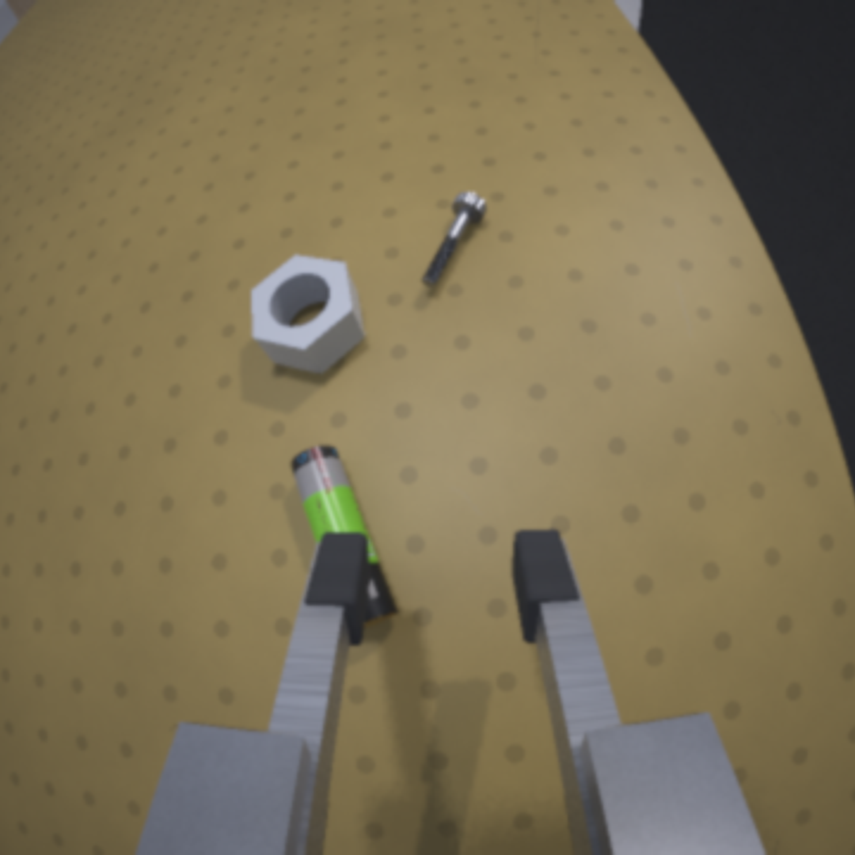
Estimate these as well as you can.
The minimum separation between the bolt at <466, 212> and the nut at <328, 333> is 2.2 cm.
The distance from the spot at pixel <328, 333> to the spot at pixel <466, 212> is 6.5 cm.
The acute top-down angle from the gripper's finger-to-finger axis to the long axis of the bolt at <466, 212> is 66 deg.
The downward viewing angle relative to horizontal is 68 deg.
